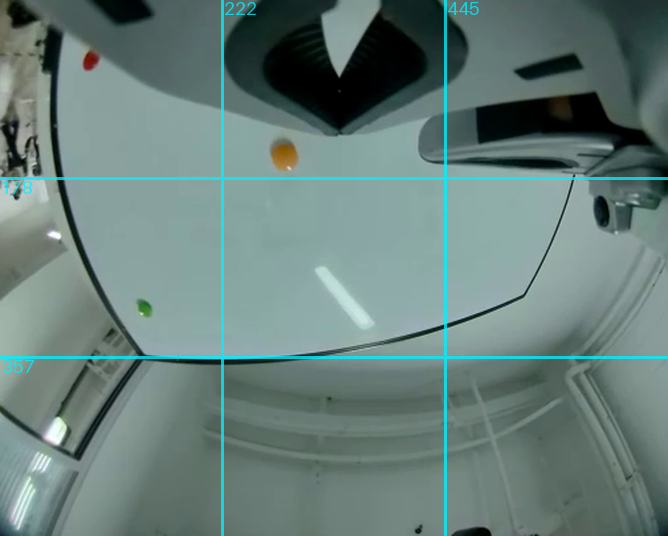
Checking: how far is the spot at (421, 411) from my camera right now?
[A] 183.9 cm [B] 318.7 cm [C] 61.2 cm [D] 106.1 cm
A
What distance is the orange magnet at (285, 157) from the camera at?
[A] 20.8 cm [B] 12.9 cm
A
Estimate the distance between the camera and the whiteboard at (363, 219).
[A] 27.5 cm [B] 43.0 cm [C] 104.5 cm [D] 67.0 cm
A
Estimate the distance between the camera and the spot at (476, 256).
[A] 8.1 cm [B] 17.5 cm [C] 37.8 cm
C
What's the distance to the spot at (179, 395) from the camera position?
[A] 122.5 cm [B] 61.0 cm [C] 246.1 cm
A
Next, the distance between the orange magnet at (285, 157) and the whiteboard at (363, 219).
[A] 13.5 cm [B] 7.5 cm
A
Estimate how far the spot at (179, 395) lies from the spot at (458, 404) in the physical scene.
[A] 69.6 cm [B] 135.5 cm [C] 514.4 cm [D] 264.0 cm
D
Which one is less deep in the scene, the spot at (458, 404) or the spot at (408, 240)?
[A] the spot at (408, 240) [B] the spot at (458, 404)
A
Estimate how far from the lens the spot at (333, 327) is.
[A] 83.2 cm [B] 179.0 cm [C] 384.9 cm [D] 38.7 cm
D
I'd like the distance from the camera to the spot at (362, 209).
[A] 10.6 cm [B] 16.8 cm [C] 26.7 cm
C
